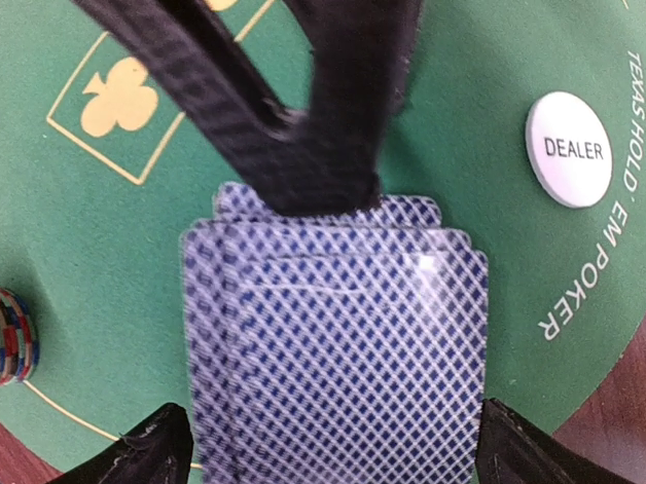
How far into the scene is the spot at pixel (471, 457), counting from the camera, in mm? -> Roughly 79 millimeters.
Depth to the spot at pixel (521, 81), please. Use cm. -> I'd estimate 11.2 centimeters.
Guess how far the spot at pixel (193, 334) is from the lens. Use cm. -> That's 7.5 centimeters.
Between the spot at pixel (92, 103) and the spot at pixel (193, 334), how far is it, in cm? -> Straight line: 9.5 centimeters.
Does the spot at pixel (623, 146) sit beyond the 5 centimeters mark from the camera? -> Yes.
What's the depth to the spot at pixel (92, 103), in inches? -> About 4.0 inches.
